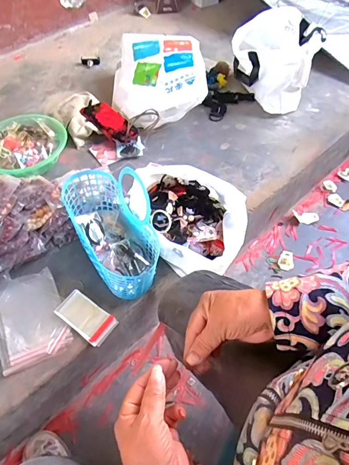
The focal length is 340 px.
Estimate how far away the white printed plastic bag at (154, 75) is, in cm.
109.2
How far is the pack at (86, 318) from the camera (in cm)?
71.2
